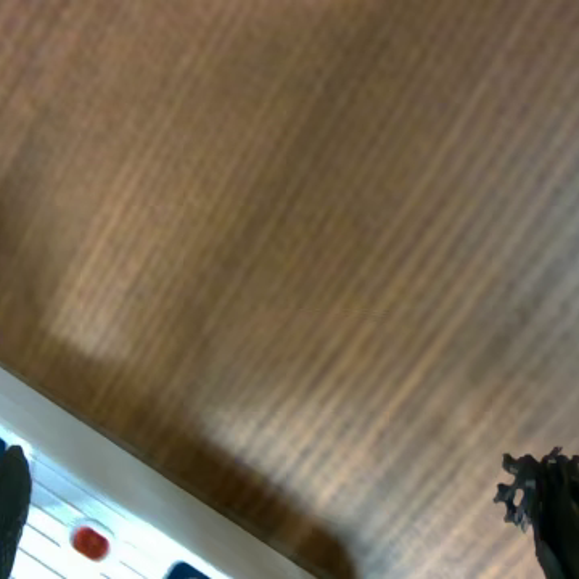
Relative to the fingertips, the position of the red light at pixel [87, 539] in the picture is lower.
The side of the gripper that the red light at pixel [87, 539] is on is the left.
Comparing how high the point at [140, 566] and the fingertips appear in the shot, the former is lower.
